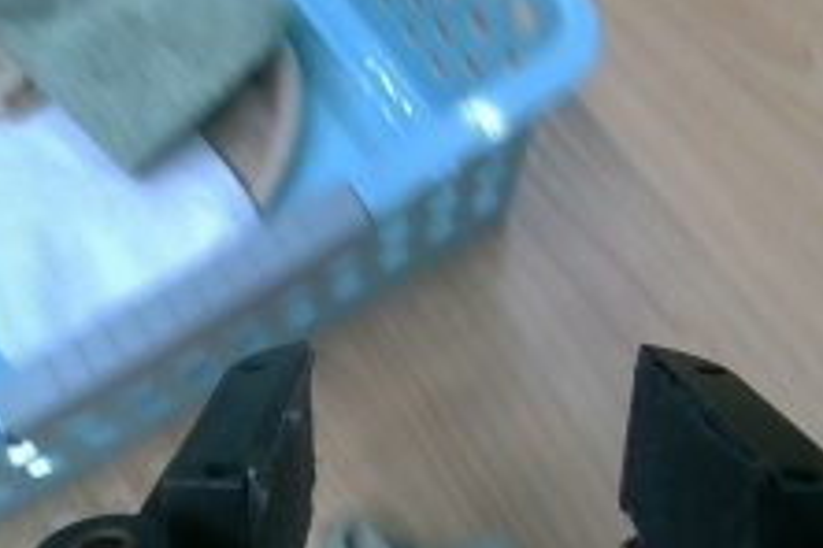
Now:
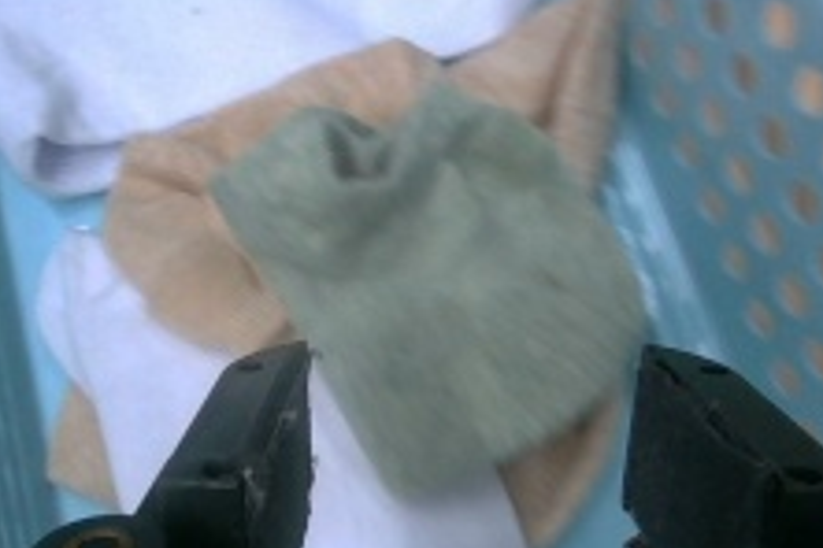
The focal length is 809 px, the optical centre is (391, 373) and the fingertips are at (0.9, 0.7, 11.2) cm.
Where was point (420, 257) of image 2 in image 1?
out of view
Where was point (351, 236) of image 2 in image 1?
out of view
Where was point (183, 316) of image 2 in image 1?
out of view
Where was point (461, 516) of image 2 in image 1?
[183, 178]
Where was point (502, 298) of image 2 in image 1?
out of view
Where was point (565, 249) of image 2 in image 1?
out of view
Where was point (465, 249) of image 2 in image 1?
out of view
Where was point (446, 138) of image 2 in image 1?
out of view
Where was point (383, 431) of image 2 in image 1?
[103, 116]
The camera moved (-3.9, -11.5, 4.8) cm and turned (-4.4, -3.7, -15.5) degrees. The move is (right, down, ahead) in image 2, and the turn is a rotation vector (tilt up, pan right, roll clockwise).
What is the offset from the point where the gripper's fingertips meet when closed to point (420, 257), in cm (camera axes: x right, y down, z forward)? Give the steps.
Same point in image 1: out of view, so can't triangulate
Estimated depth ≈ 16.7 cm
Right of the camera = (x - centre x) × depth / focal length = (420 - 391) × 16.7 / 809 = 0.6 cm
Down from the camera = (y - centre y) × depth / focal length = (257 - 373) × 16.7 / 809 = -2.4 cm
From the fingertips = (right, down, depth) - fingertips = (0.6, -2.4, 16.7) - (0.9, 0.7, 11.2) = (-0.3, -3.1, 5.5) cm
Would closing now pinch that exact spot? no
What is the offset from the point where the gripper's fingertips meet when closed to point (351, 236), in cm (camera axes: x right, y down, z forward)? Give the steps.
Same point in image 1: out of view, so can't triangulate
Estimated depth ≈ 15.8 cm
Right of the camera = (x - centre x) × depth / focal length = (351 - 391) × 15.8 / 809 = -0.8 cm
Down from the camera = (y - centre y) × depth / focal length = (236 - 373) × 15.8 / 809 = -2.7 cm
From the fingertips = (right, down, depth) - fingertips = (-0.8, -2.7, 15.8) - (0.9, 0.7, 11.2) = (-1.7, -3.4, 4.6) cm
Would closing now pinch that exact spot? no
